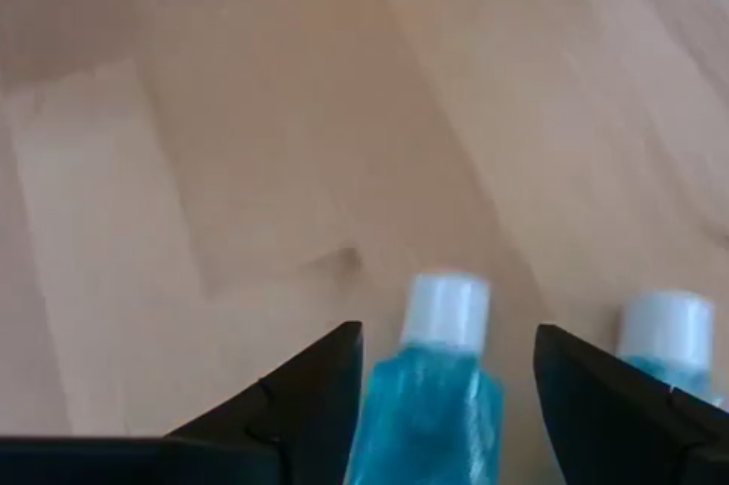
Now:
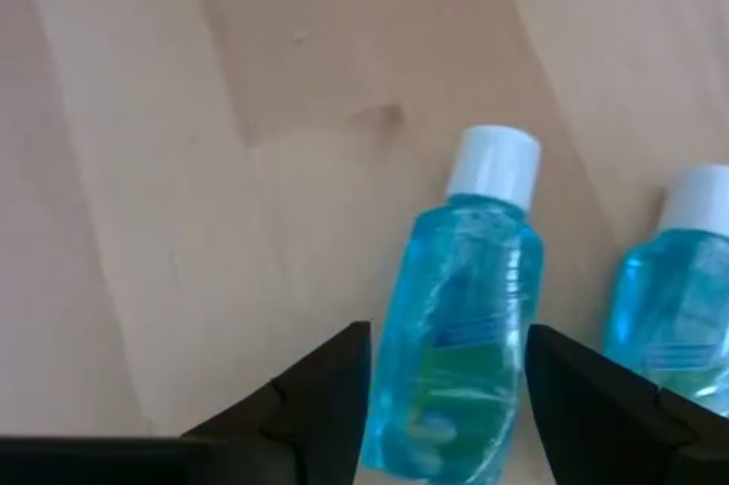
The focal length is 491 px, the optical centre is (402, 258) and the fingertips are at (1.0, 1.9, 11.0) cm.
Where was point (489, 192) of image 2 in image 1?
[442, 338]
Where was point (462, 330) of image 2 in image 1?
out of view
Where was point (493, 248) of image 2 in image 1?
[451, 394]
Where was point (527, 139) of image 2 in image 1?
[473, 284]
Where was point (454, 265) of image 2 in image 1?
[413, 415]
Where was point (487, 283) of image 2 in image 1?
[448, 430]
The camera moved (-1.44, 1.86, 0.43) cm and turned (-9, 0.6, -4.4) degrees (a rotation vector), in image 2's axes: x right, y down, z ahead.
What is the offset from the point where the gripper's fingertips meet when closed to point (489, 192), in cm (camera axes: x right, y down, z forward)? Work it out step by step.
Same point in image 1: (442, 338)
Lens distortion: small
Corrected for the turn = (442, 338) rotated by (9, -0.6, 4.4) degrees = (433, 263)
Parallax in y = 263 − 192 = 71 px
Pixels from centre = 263 − 258 = 5 px
Depth = (focal length × move down − pixels from centre × move ahead) / parallax = (491 × 1.86 − 5 × 0.43) / 71 = (913.26 − 2.15) / 71 = 911.11 / 71 = 12.8 cm
Right of the camera = (x − centre x) × depth / focal length = (489 − 402) × 12.8 / 491 = 2.3 cm
Down from the camera = (y − centre y) × depth / focal length = (192 − 258) × 12.8 / 491 = -1.7 cm
From the fingertips = (right, down, depth) − fingertips = (2.3, -1.7, 12.8) − (1.0, 1.9, 11.0) = (1.3, -3.6, 1.8) cm
Between the fingers? no
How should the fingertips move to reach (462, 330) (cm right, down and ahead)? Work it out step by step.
Same point in image 1: out of view, so can't triangulate
Estimated depth ≈ 12.1 cm
Right of the camera = (x − centre x) × depth / focal length = (462 − 402) × 12.1 / 491 = 1.5 cm
Down from the camera = (y − centre y) × depth / focal length = (330 − 258) × 12.1 / 491 = 1.8 cm
From the fingertips = (right, down, depth) − fingertips = (1.5, 1.8, 12.1) − (1.0, 1.9, 11.0) = (0.5, -0.1, 1.1) cm
Between the fingers? maybe
